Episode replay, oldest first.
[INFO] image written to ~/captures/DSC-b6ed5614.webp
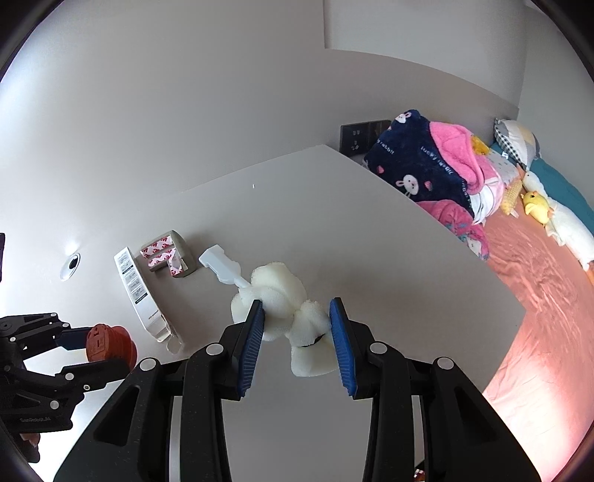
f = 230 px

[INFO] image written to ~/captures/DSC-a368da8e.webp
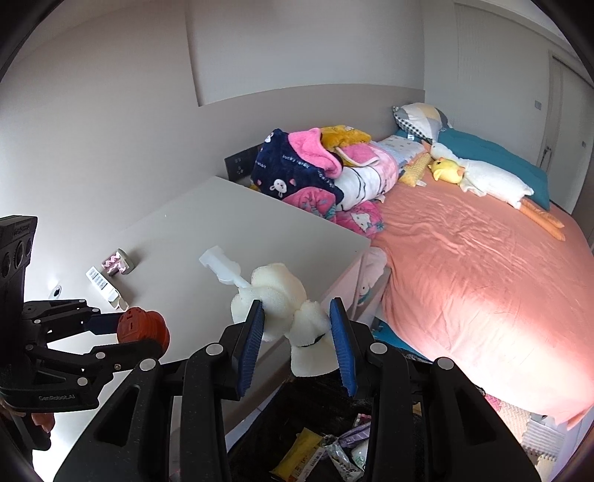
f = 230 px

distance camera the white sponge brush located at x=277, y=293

I'd say 12.1 cm.

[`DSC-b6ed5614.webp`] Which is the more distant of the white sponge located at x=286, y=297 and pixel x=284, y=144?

It would be pixel x=284, y=144.

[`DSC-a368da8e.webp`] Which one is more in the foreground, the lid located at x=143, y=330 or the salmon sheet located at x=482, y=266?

The lid is in front.

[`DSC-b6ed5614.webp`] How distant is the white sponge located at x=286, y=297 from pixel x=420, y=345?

roughly 15.9 cm

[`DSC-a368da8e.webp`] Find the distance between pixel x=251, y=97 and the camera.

About 58.6 cm from the camera.

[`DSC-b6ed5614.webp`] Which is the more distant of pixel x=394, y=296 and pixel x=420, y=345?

Looks like pixel x=394, y=296.

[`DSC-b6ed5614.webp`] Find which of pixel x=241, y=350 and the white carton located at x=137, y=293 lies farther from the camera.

It's the white carton located at x=137, y=293.

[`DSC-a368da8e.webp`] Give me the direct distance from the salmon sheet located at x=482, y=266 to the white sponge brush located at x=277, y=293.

About 88.6 cm apart.

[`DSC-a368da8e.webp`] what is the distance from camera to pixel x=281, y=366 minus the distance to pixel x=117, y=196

Looks like -12.3 cm.

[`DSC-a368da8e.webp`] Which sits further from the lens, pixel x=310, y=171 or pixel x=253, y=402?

The more distant is pixel x=310, y=171.

